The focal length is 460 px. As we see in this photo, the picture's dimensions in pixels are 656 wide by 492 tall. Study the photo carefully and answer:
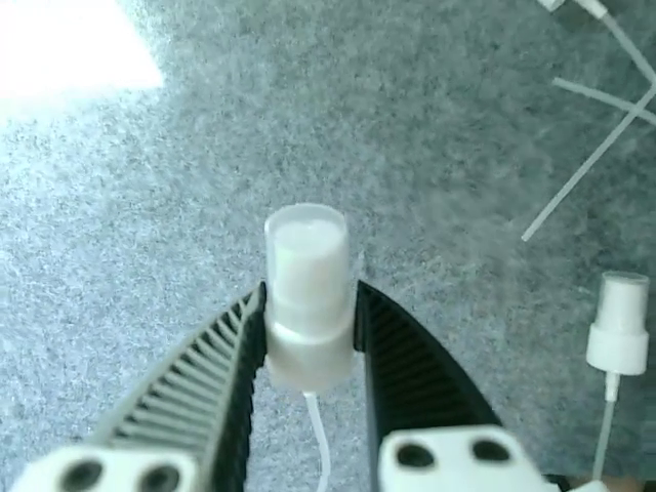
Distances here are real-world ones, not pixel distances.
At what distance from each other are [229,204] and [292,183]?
36 mm

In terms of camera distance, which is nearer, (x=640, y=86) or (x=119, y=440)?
(x=119, y=440)

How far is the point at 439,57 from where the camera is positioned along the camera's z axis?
8.32 inches

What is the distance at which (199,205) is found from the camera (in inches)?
9.61

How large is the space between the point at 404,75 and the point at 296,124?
2.19 inches

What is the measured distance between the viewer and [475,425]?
81 millimetres

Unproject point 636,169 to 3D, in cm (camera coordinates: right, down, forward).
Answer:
(13.9, -3.3, 20.5)

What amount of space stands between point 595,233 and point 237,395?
0.192 metres

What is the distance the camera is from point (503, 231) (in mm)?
224

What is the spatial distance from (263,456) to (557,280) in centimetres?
17.9

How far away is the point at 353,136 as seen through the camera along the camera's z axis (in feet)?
0.745

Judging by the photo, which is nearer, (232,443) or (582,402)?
(232,443)

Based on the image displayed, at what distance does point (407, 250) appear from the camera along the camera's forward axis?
0.763 ft

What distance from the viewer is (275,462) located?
0.259 m

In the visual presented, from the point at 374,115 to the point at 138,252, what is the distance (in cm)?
14.4

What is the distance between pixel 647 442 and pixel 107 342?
11.32 inches

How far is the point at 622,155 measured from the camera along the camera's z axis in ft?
0.675

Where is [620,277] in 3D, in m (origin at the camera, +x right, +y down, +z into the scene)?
(0.135, 0.015, 0.210)

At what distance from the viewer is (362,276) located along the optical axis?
237mm

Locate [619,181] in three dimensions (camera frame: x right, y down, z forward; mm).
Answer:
(134, -28, 209)
